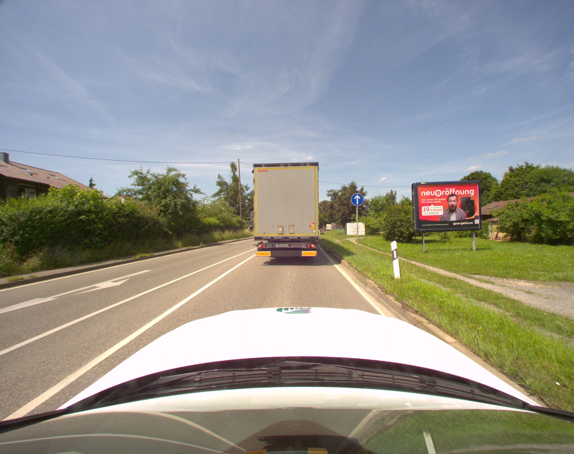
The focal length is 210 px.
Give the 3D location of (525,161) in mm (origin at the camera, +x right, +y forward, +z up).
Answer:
(41441, 37950, 11165)

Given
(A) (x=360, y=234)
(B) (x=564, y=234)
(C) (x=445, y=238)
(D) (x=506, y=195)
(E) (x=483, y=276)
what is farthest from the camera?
(D) (x=506, y=195)

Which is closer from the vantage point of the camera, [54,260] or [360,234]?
[54,260]

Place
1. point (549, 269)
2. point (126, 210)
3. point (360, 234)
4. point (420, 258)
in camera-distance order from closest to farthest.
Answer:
point (549, 269)
point (420, 258)
point (126, 210)
point (360, 234)

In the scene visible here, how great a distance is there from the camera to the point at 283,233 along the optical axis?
8366mm

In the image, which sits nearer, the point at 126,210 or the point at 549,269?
the point at 549,269

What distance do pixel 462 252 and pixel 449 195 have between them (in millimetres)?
3215

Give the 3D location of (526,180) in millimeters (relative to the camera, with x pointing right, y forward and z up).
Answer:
(39990, 36512, 7614)

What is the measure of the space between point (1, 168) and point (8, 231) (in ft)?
84.0

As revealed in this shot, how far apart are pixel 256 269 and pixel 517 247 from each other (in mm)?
15703

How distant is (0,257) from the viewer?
669cm

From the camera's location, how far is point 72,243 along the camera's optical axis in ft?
30.7

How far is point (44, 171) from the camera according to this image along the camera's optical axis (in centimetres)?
2907

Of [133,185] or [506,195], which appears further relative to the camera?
[506,195]

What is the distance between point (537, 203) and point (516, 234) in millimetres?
5391

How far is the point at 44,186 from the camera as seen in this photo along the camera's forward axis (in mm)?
24049

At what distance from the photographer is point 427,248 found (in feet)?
45.7

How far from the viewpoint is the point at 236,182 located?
40124 millimetres

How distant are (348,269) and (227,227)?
73.7 feet

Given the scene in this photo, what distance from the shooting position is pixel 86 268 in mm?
7788

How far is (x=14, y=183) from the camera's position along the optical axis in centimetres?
2170

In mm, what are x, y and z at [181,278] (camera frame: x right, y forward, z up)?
(-3316, 6507, -1562)

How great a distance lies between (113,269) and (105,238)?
3.69m
